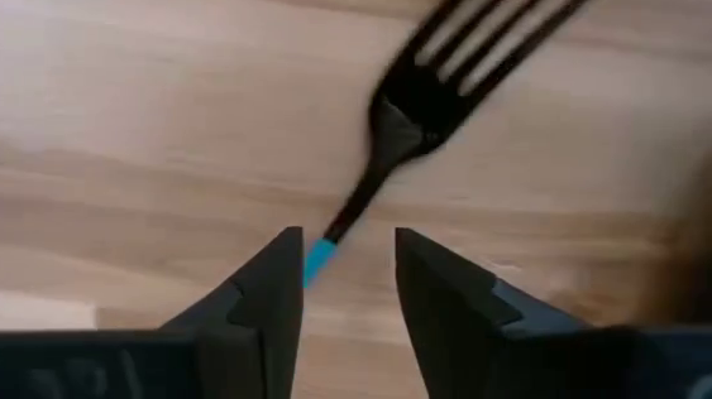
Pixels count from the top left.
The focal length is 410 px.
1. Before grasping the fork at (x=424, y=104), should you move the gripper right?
Yes
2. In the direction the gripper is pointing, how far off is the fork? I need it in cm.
1.6 cm
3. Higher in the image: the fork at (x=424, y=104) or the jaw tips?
The fork at (x=424, y=104)
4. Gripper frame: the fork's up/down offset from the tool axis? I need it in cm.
Up: 3.4 cm
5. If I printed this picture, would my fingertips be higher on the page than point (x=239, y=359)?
Yes
